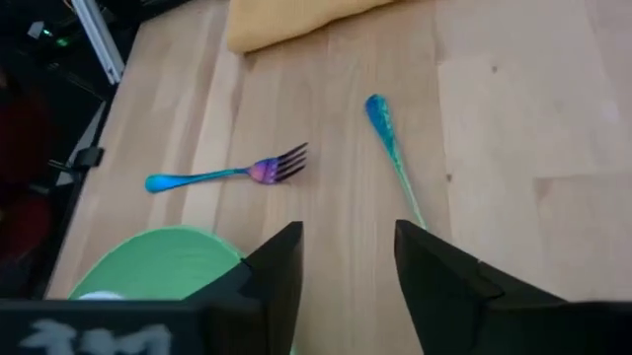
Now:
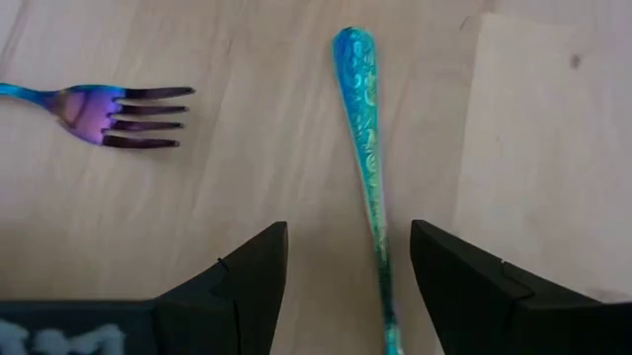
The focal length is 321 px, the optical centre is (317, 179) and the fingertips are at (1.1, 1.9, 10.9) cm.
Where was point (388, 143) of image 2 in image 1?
[403, 149]
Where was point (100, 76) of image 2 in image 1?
[266, 153]
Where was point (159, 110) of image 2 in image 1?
[293, 158]
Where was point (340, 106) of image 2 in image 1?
[376, 137]
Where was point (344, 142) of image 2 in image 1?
[381, 155]
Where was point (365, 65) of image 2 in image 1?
[383, 111]
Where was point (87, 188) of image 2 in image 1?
[269, 207]
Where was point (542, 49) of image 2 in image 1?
[474, 71]
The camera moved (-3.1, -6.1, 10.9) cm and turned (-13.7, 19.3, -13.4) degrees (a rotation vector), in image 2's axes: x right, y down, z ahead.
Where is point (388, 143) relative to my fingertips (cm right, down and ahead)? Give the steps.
Match in image 1: (403, 149)
Lens distortion: small
Without the rotation = (403, 149) rotated by (13.7, -19.3, 13.4) degrees = (308, 80)
Shift in x = 308 - 388 = -80 px
Pixels from centre = 308 - 317 = -9 px
Depth = (focal length × move right - pixels from centre × move ahead) / shift = (321 × (-3.1) - (-9) × 10.9) / (-80) = (-995.1 - (-98.1)) / (-80) = -897 / (-80) = 11.2 cm
Right of the camera = (x - centre x) × depth / focal length = (388 - 317) × 11.2 / 321 = 2.5 cm
Down from the camera = (y - centre y) × depth / focal length = (143 - 179) × 11.2 / 321 = -1.3 cm
Offset = (right, down, depth) - fingertips = (2.5, -1.3, 11.2) - (1.1, 1.9, 10.9) = (1.4, -3.2, 0.3) cm
Between the fingers? no
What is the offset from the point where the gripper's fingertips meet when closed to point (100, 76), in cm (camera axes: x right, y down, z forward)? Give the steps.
Match in image 1: (266, 153)
Lens distortion: small
Without the rotation = (266, 153) rotated by (13.7, -19.3, 13.4) degrees = (157, 37)
Shift in x = 157 - 100 = 57 px
Pixels from centre = 157 - 317 = -160 px
Depth = (focal length × move right - pixels from centre × move ahead) / shift = (321 × (-3.1) - (-160) × 10.9) / 57 = (-995.1 - (-1744)) / 57 = 748.9 / 57 = 13.1 cm
Right of the camera ≈ -9.0 cm
Down from the camera ≈ -4.3 cm
Offset = (right, down, depth) - fingertips = (-9.0, -4.3, 13.1) - (1.1, 1.9, 10.9) = (-10.1, -6.2, 2.2) cm
Between the fingers? no
